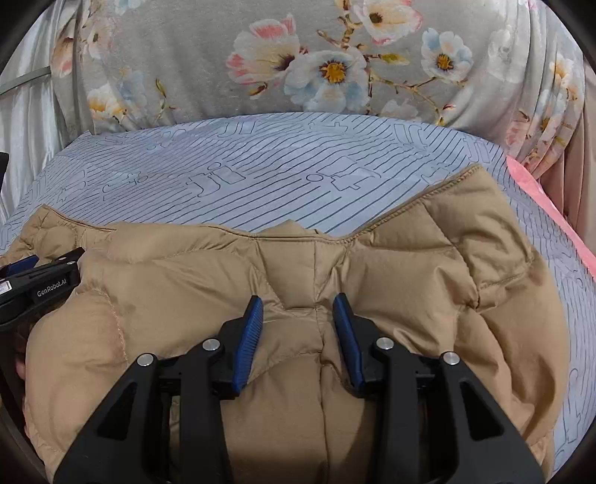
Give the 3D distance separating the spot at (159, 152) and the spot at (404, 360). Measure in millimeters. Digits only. 587
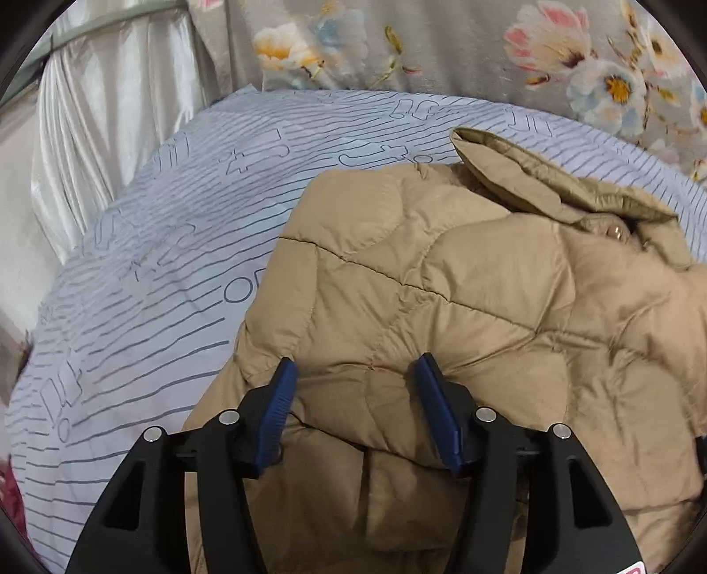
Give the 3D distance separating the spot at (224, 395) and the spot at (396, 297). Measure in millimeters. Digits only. 95
